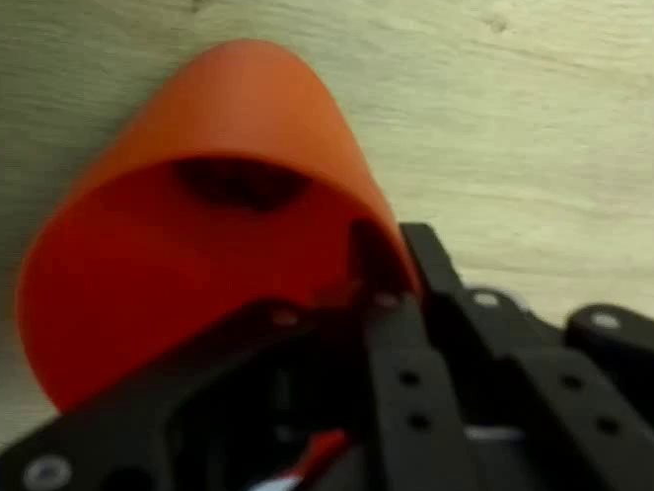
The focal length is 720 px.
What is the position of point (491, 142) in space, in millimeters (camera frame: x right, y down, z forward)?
(75, -48, 341)

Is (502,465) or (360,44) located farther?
(360,44)

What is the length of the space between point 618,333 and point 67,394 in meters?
0.11

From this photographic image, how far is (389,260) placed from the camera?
5.73 inches

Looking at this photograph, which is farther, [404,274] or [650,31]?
[650,31]

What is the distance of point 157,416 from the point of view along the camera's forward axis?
0.09 m

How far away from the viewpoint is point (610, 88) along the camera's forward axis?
0.34 metres

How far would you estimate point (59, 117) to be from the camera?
0.903 feet

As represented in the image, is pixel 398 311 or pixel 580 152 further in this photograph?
pixel 580 152

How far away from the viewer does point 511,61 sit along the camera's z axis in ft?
1.04

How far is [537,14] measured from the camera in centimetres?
30.8

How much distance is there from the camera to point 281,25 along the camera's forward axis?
27.9 cm

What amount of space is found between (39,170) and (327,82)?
0.408 ft

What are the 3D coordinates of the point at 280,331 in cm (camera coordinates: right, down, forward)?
(-0.8, 1.4, 11.6)

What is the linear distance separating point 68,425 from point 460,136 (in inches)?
10.60

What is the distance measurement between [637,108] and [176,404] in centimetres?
31.5

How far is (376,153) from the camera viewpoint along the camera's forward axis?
1.075 feet

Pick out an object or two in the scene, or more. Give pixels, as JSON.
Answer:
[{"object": "cup", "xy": [242, 99]}]
